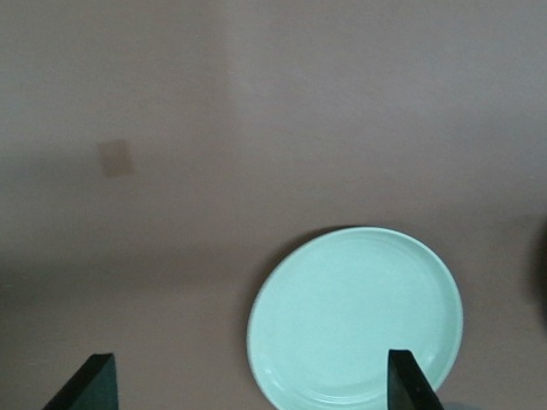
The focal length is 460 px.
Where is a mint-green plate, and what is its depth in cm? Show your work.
Position in the image: (359, 293)
Endpoints: (264, 394), (442, 263)
Size in the image = √((442 - 264)² + (394 - 263)²) = 221 px
Real size ≈ 20.1 cm
Depth = focal length × real size / size in the image = 460 × 20.1 / 221 = 41.8 cm
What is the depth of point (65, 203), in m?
0.382
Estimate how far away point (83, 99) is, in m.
0.372
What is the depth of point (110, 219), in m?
0.390
